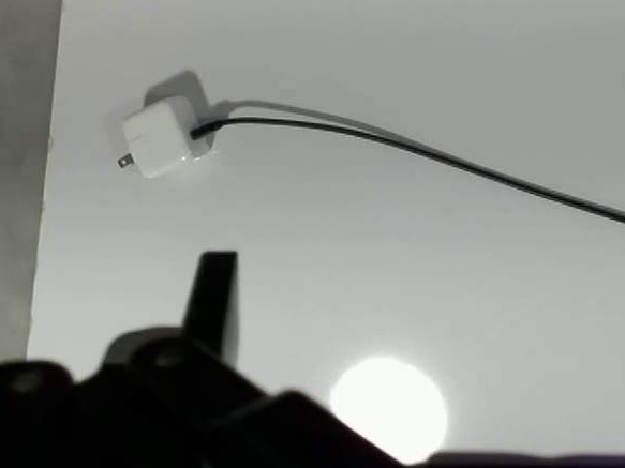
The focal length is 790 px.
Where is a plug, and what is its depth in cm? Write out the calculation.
Location: (158, 129)
Edge pixels: (128, 151), (198, 121)
Size in pixels = √((198 - 128)² + (151 - 121)²) = 76 px
Real size ≈ 5.3 cm
Depth = focal length · real size / size in pixels = 790 · 5.3 / 76 = 55.1 cm
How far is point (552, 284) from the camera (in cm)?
47.7
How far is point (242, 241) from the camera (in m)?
0.55
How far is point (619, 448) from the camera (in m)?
0.48
